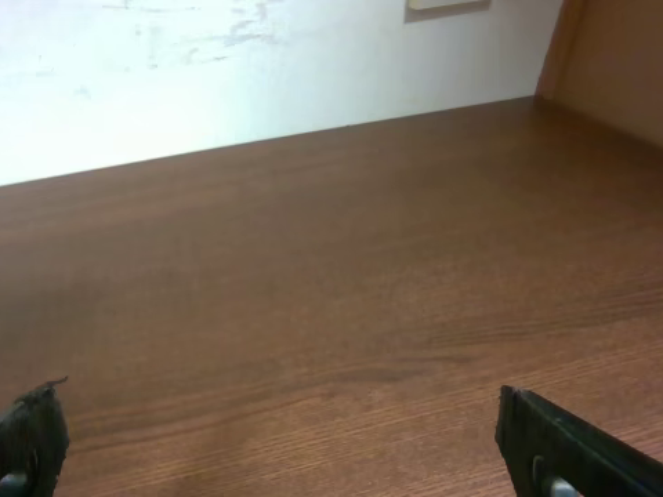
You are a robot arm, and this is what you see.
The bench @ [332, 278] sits 37.8 cm from the camera.
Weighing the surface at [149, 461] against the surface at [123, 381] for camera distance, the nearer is the surface at [149, 461].
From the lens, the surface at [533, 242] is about 41.4 cm away.
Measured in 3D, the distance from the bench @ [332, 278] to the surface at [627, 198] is 31.6 cm.
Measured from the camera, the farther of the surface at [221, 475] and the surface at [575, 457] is the surface at [221, 475].
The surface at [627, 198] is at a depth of 47.2 cm.
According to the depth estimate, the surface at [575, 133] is 60.4 cm from the camera.
